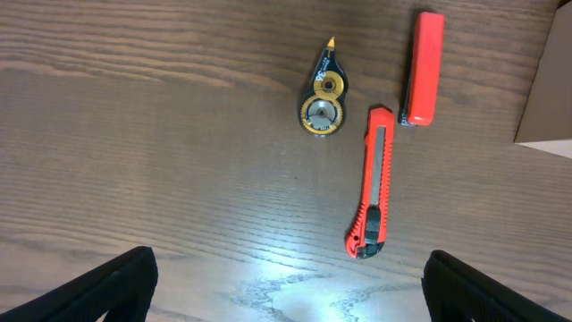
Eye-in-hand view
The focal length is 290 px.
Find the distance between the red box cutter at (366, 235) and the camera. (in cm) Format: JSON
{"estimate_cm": 28.2}
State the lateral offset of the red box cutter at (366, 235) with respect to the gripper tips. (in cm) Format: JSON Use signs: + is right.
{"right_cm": 7.7}
